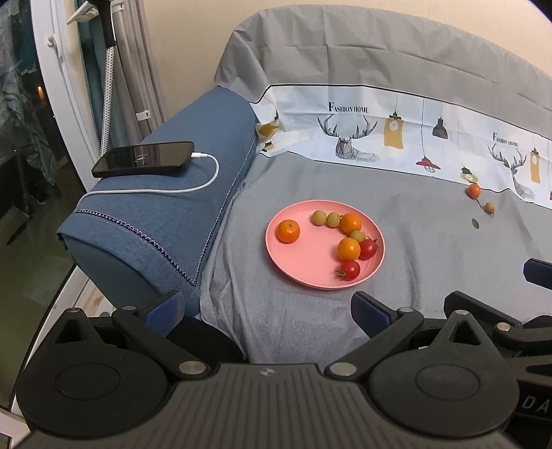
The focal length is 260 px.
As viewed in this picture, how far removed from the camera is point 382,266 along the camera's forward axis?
0.395 metres

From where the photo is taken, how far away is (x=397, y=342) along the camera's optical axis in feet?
0.227

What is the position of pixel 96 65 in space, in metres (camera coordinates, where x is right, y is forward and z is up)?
(-0.593, 0.594, 0.567)

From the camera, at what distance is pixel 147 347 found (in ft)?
0.218

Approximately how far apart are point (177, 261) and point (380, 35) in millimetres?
792

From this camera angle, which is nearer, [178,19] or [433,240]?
[433,240]

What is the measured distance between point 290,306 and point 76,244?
0.993 feet

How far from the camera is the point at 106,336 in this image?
0.262 ft

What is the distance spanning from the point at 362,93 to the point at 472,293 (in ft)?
1.991

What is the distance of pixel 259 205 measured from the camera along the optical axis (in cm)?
49.8

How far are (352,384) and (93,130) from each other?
1.179 metres

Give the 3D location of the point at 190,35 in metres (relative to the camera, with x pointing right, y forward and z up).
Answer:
(-0.309, 0.757, 0.766)

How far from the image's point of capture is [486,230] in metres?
0.429

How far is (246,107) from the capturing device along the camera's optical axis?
0.626m

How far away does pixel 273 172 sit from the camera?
23.13 inches

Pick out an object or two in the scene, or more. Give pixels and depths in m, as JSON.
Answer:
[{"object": "grey backrest", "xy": [380, 48], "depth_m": 0.560}, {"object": "pink plate", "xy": [304, 263], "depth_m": 0.406}, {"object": "yellowish fruit", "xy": [489, 207], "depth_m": 0.465}, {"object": "blue armrest", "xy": [166, 214], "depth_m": 0.306}, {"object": "black phone", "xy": [145, 158], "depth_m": 0.345}, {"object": "green leaf", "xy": [475, 223], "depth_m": 0.446}]

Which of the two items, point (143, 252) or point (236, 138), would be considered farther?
point (236, 138)

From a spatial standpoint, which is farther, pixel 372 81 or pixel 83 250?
pixel 372 81
